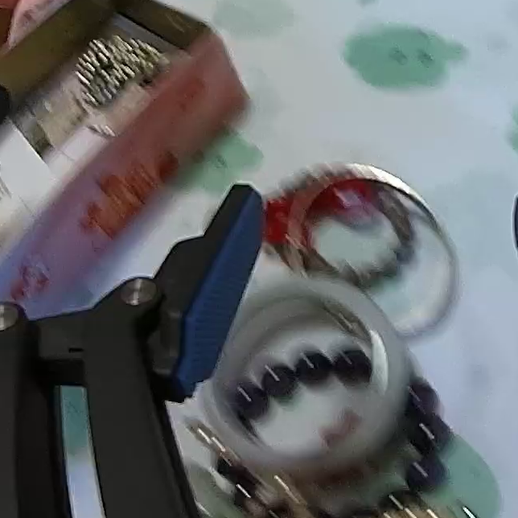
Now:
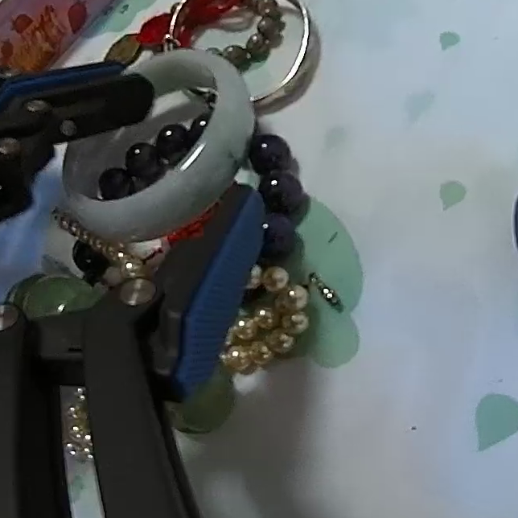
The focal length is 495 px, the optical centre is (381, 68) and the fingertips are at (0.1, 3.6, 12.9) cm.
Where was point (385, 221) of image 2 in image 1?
out of view
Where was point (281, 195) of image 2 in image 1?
[435, 443]
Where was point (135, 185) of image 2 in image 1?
[271, 404]
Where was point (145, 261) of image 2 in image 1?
[297, 489]
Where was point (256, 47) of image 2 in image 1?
[391, 268]
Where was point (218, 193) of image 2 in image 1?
[377, 449]
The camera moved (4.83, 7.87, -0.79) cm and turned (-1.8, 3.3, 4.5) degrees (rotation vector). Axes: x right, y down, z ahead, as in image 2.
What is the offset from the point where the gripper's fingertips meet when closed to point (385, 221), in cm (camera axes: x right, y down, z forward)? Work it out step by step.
Match in image 1: out of view, so can't triangulate
Depth ≈ 13.3 cm
Right of the camera = (x - centre x) · depth / focal length = (385 - 381) · 13.3 / 495 = 0.1 cm
Down from the camera = (y - centre y) · depth / focal length = (221 - 68) · 13.3 / 495 = 4.1 cm
From the fingertips = (right, down, depth) - fingertips = (0.1, 4.1, 13.3) - (0.1, 3.6, 12.9) = (0.0, 0.5, 0.4) cm
Between the fingers? yes
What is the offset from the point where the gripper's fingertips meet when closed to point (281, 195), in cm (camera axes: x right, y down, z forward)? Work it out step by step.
Match in image 1: (435, 443)
Lens distortion: too large to triangulate
Depth ≈ 13.8 cm
Right of the camera ≈ -2.9 cm
Down from the camera ≈ 3.7 cm
From the fingertips = (right, down, depth) - fingertips = (-2.9, 3.7, 13.8) - (0.1, 3.6, 12.9) = (-3.0, 0.1, 0.9) cm
Between the fingers? maybe
